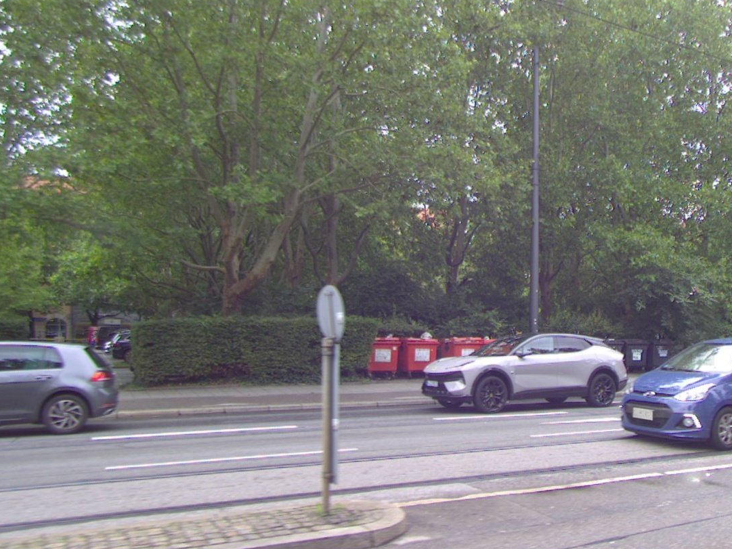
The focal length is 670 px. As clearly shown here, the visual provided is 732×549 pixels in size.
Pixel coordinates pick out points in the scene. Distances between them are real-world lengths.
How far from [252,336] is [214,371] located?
1.37 meters

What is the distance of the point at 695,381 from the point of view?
8534 mm

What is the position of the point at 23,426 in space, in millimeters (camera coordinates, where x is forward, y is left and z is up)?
(11621, 5532, -2415)

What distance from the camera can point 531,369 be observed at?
1409cm

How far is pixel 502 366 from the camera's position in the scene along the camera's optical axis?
13750 millimetres

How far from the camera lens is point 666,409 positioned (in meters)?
8.63

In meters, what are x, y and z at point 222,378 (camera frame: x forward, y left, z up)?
(18.90, 3.87, -2.75)

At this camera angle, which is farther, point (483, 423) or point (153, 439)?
point (483, 423)

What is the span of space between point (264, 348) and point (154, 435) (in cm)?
938

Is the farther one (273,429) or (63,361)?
(63,361)

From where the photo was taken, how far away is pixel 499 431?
9839mm

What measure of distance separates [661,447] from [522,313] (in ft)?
66.3

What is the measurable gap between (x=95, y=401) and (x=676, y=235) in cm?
2531

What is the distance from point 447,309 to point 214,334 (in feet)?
34.0

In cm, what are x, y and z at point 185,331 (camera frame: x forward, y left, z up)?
(1849, 470, -148)

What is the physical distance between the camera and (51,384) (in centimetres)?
1107

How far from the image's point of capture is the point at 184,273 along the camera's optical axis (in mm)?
60077

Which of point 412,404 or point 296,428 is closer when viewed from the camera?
point 296,428

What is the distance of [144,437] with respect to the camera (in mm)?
9661

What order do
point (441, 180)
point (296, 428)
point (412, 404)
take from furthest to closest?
1. point (441, 180)
2. point (412, 404)
3. point (296, 428)

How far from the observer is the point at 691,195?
94.0ft

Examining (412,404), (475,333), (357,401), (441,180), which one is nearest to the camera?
(412,404)

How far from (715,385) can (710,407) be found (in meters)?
0.33
